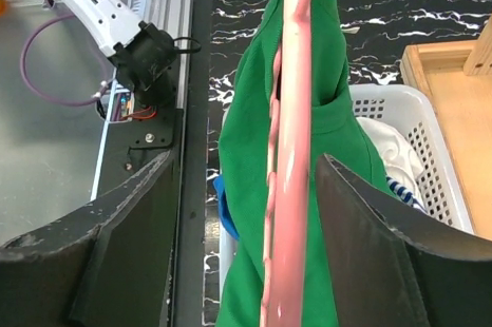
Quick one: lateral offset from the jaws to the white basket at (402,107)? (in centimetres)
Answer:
right by 20.5 centimetres
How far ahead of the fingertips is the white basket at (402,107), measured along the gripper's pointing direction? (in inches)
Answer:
10.6 inches
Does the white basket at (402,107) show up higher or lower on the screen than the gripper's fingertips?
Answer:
higher
